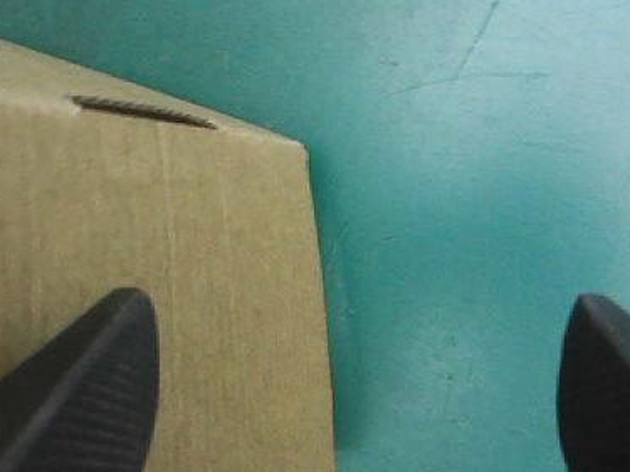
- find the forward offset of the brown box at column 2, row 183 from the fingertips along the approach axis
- Still 1.4 cm.
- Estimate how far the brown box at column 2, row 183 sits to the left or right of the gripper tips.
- Around 5.4 cm left.
